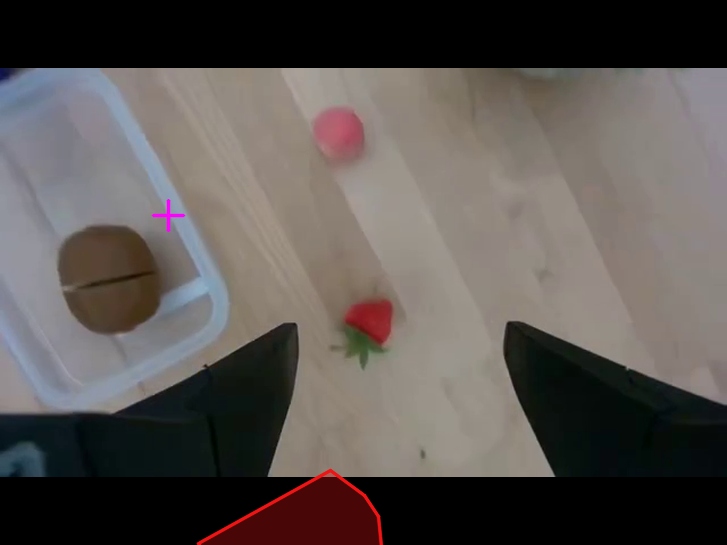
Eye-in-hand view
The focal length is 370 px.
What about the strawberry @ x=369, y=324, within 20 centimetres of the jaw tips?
Yes.
